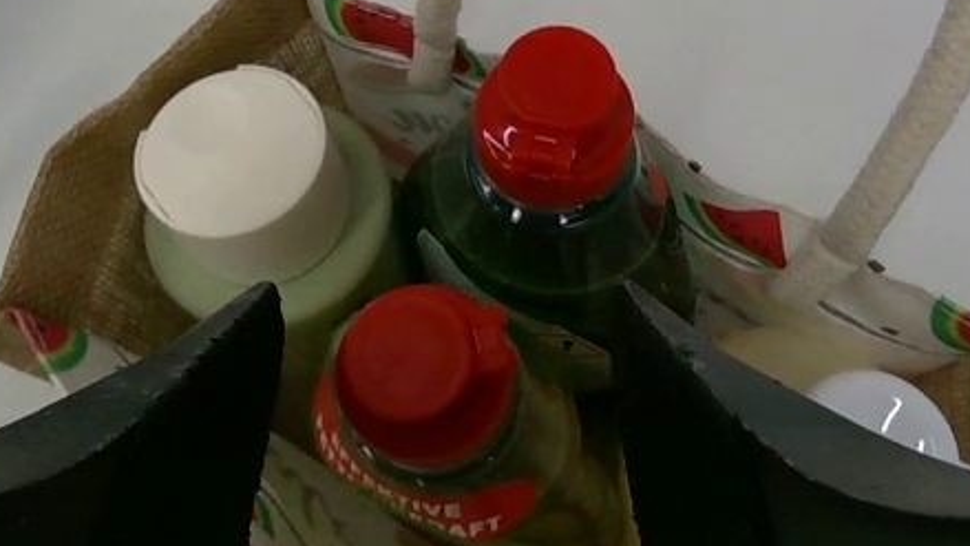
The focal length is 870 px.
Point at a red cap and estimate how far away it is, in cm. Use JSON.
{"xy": [555, 111], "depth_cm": 15.2}
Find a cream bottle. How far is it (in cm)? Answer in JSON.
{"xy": [259, 182], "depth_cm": 20.3}
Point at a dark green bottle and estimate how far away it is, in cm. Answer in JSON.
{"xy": [535, 208], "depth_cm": 17.1}
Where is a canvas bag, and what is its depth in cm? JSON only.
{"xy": [781, 270], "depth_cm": 20.4}
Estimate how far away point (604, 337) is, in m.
0.204
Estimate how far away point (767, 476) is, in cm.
7.8
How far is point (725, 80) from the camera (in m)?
0.380
